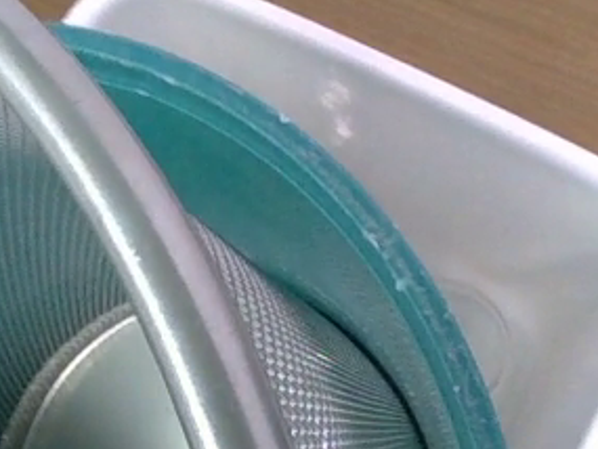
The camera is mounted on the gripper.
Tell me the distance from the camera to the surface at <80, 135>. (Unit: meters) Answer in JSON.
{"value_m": 0.076}
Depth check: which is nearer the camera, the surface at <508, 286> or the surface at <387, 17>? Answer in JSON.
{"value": "surface at <508, 286>"}
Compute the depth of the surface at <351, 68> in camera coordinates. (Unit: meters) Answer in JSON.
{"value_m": 0.356}
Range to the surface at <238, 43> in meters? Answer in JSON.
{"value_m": 0.364}
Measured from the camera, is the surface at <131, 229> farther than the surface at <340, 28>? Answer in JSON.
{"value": false}
